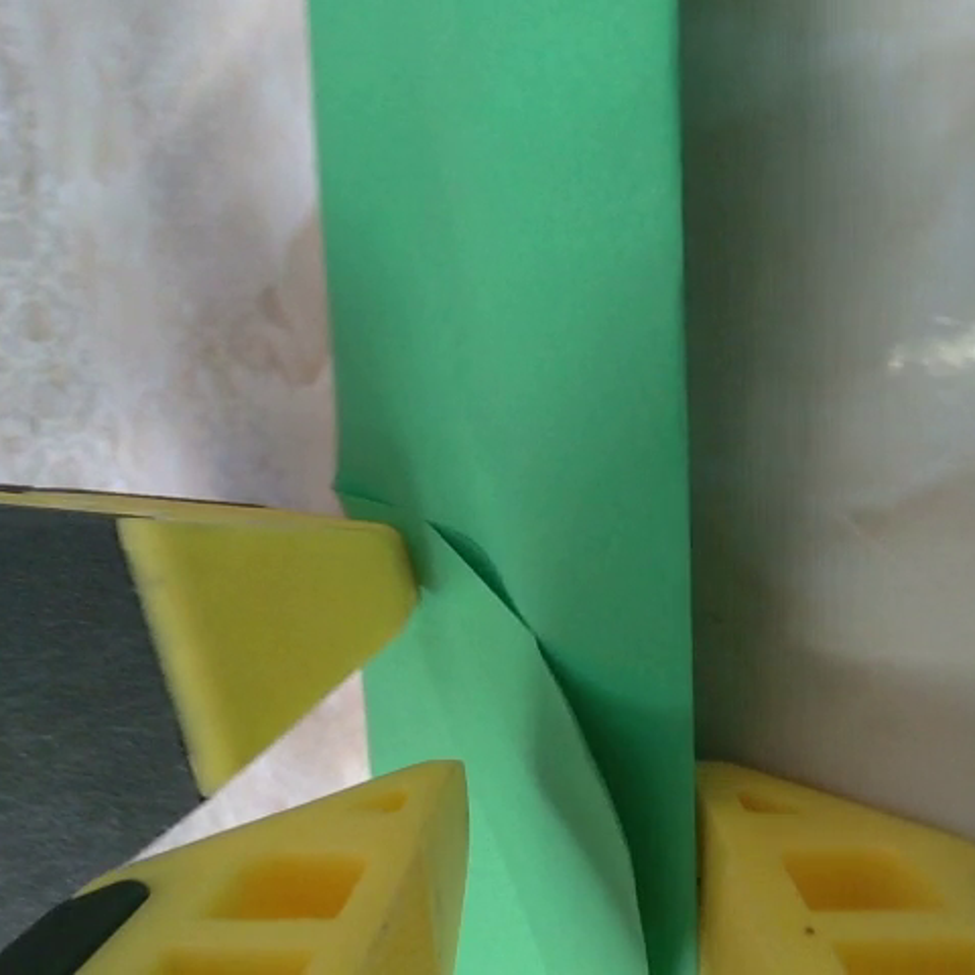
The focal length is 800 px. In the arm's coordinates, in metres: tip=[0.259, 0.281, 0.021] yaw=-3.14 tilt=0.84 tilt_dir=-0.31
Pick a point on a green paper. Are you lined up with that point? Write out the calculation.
Green paper: pixel (500, 133)
Spot straight below the gripper: (592, 789)
Offset right in the picture ≈ -0.016 m
Offset up in the picture ≈ 0.075 m
Picture right, in the arm's axes = (cos(yaw), sin(yaw)) = (cos(-3.14), sin(-3.14)) = (-1.000, -0.002)
Picture up, in the arm's axes = (-sin(yaw), cos(yaw)) = (0.002, -1.000)
Move = offset right × picture right + offset up × picture up = -0.016 × (-1.000, -0.002) + 0.075 × (0.002, -1.000) = (0.016, -0.075) m
New position = tip + move = (0.259, 0.281) + (0.016, -0.075) = (0.275, 0.206) m
Distance to move = √(0.016² + (-0.075)²) = 0.077 m
Lined up (within 0.02 m)? 0.077 ≥ 0.02, so no
